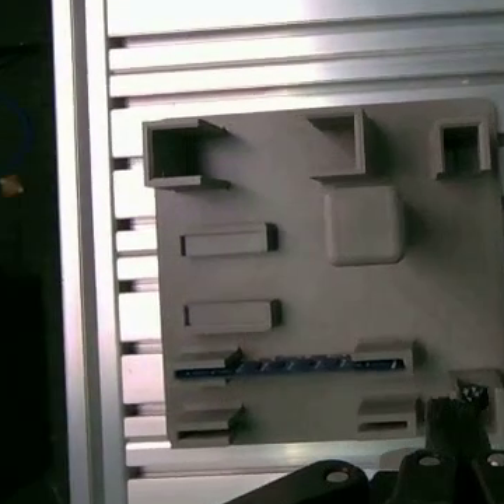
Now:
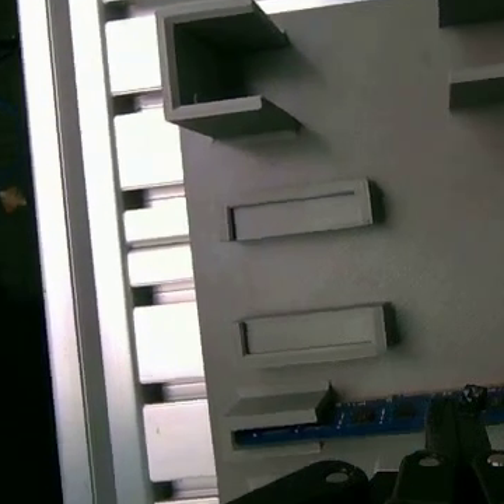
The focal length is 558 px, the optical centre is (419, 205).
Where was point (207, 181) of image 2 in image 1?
[170, 219]
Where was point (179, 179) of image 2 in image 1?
[153, 215]
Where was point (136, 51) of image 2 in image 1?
[130, 130]
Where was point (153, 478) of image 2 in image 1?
[125, 401]
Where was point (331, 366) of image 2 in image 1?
[238, 335]
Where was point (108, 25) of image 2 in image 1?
[113, 112]
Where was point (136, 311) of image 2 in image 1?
[120, 296]
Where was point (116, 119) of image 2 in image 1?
[115, 173]
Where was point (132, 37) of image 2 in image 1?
[128, 121]
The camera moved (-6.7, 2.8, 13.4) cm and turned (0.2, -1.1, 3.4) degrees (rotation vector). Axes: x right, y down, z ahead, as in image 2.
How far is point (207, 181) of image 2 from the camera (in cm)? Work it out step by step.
Same point in image 1: (170, 219)
Lens distortion: small
Corrected for the turn = (170, 219) rotated by (-0.2, 1.1, -3.4) degrees = (184, 235)
Disparity in y = 235 - 181 = 54 px
Pixels from centre = 235 - 205 = 30 px
Depth = (focal length * move down - pixels from centre * move ahead) / disparity = (558 * 2.8 - 30 * 13.4) / 54 = (1562.4 - 402) / 54 = 1160.4 / 54 = 21.5 cm
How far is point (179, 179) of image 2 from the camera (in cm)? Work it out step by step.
Same point in image 1: (153, 215)
Lens distortion: small
Corrected for the turn = (153, 215) rotated by (-0.2, 1.1, -3.4) degrees = (167, 232)
Disparity in y = 232 - 179 = 53 px
Pixels from centre = 232 - 205 = 27 px
Depth = (focal length * move down - pixels from centre * move ahead) / disparity = (558 * 2.8 - 27 * 13.4) / 53 = (1562.4 - 361.8) / 53 = 1200.6 / 53 = 22.7 cm
